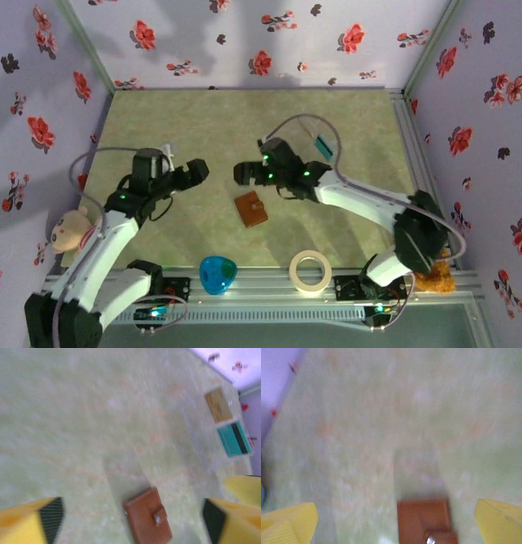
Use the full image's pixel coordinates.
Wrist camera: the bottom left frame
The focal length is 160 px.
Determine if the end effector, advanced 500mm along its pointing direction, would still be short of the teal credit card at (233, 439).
no
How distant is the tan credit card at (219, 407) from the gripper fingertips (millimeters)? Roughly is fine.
approx. 417mm
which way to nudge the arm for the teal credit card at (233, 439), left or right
right
